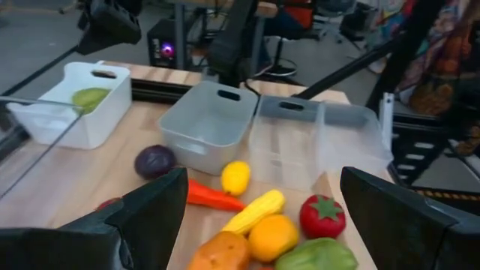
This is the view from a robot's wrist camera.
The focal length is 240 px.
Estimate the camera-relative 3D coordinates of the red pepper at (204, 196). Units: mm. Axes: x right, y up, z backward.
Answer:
(-59, -91, -380)
